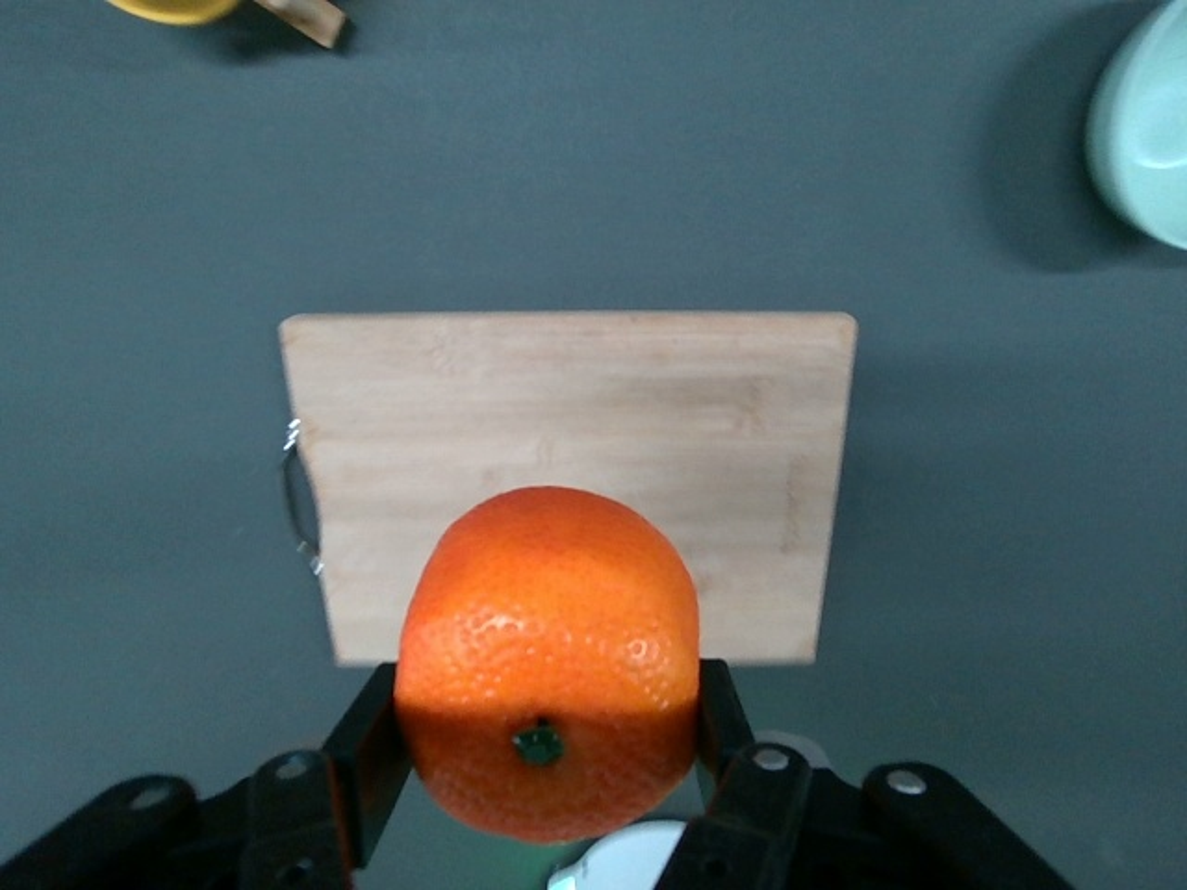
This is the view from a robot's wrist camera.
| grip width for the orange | 5.8 cm. |
